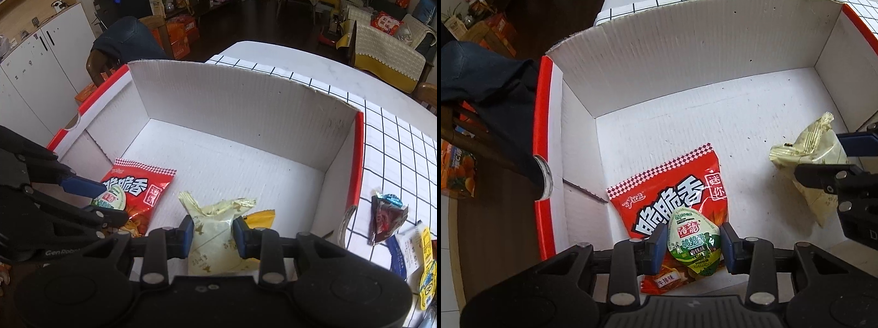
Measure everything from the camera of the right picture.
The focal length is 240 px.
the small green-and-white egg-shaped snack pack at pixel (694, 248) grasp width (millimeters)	42
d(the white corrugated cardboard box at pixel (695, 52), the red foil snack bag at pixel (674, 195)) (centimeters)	12.9
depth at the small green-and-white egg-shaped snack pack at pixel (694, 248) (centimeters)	13.9
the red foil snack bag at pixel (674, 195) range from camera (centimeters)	18.4
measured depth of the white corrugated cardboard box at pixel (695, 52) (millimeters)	199
